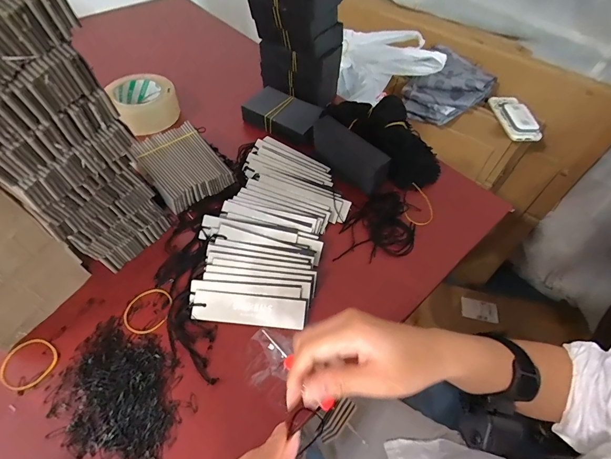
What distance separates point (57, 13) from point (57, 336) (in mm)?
319

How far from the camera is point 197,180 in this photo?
1.515 ft

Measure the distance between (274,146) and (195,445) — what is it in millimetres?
404

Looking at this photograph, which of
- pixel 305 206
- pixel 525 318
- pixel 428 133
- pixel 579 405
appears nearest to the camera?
pixel 579 405

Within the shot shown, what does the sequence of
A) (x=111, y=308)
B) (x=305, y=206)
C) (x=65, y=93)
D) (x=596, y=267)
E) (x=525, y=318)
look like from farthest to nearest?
(x=525, y=318) → (x=596, y=267) → (x=305, y=206) → (x=111, y=308) → (x=65, y=93)

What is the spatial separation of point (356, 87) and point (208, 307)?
59.8cm

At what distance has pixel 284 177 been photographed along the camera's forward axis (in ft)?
1.610

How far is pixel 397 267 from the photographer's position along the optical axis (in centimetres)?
42.4

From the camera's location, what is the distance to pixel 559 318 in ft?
3.740

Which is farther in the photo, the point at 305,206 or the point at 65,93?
the point at 305,206

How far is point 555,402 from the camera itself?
0.344 m

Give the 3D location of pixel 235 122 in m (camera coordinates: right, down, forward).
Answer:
(-0.126, -0.194, 0.605)

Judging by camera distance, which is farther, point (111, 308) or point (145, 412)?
point (111, 308)

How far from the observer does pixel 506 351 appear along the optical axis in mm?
309

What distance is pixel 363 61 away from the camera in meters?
0.734

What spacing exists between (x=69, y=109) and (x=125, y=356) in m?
0.244

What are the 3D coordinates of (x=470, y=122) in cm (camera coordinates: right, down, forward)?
(42.0, -27.2, 84.8)

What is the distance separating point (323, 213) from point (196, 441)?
291 millimetres

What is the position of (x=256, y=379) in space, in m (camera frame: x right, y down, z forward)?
(-0.051, 0.155, 0.344)

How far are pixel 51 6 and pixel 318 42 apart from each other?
0.403m

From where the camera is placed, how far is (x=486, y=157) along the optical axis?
890 millimetres

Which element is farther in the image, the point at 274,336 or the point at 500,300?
the point at 500,300

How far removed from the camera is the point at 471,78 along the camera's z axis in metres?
0.807
